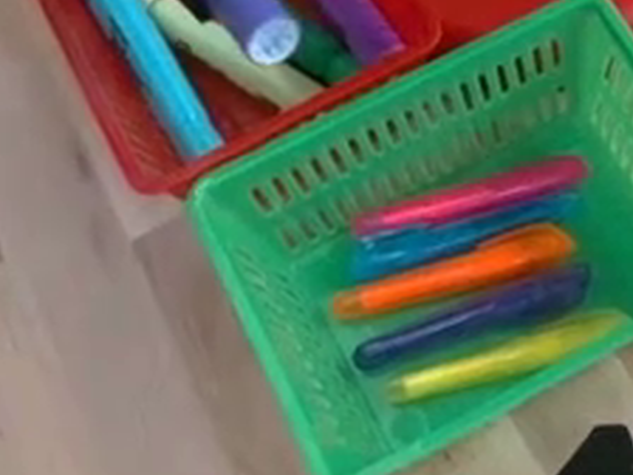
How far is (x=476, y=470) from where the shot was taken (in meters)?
0.30

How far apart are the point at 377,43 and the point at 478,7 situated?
43 mm

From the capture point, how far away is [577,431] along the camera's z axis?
0.30 meters

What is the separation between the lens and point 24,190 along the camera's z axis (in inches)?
15.62

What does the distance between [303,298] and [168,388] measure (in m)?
0.06

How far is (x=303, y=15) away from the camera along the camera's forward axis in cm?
37.6

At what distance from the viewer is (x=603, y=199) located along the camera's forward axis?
32.5 centimetres

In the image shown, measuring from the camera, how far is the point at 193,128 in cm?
36.1

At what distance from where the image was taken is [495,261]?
317 millimetres

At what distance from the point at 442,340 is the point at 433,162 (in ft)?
0.21

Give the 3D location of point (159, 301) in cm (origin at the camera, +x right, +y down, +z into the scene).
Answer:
(-5.5, 2.4, 36.2)

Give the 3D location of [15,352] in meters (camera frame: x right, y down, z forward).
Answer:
(-0.106, 0.043, 0.369)

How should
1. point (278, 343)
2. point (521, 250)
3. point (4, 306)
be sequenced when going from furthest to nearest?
1. point (4, 306)
2. point (521, 250)
3. point (278, 343)

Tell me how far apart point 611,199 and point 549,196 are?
23 mm

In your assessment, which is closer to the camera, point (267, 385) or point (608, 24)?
point (608, 24)

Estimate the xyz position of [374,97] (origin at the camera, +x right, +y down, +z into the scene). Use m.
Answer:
(0.020, -0.045, 0.304)

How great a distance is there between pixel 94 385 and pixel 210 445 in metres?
0.05

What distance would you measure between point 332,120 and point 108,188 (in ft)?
0.39

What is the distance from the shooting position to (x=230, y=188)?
31.1 centimetres

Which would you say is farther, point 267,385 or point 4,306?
point 4,306

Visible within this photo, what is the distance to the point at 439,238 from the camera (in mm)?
330

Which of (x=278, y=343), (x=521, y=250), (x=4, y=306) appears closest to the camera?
(x=278, y=343)

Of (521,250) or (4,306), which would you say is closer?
(521,250)
